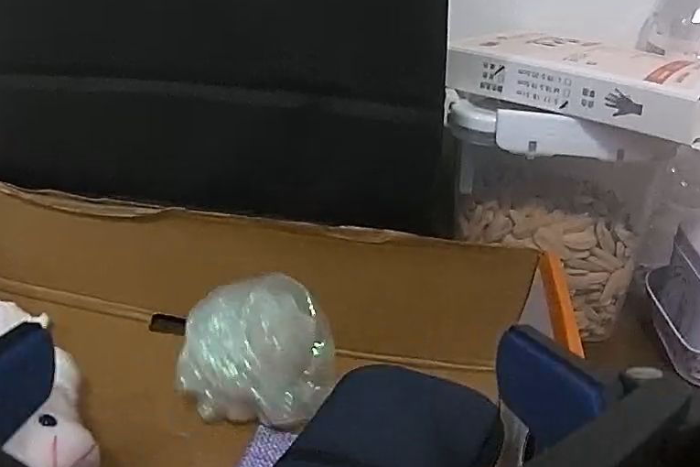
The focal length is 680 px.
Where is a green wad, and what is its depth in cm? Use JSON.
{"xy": [259, 356], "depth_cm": 25.6}
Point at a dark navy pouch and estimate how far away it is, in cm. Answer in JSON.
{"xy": [396, 434], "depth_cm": 22.6}
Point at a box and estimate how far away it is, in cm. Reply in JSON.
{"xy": [277, 251], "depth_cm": 31.3}
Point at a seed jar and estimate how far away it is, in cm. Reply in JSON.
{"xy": [552, 233], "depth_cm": 31.1}
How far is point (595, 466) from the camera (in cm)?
6.5
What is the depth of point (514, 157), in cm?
30.6
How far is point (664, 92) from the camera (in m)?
0.246
